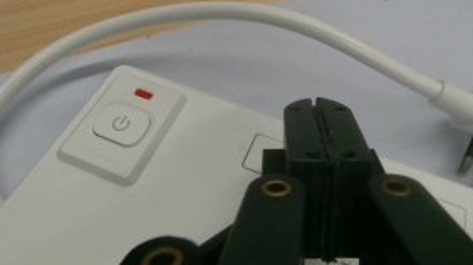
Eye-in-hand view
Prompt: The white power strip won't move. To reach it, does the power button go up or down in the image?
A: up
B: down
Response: B

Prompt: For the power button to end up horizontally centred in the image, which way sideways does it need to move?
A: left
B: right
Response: B

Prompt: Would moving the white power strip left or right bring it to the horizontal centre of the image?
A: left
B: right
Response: B

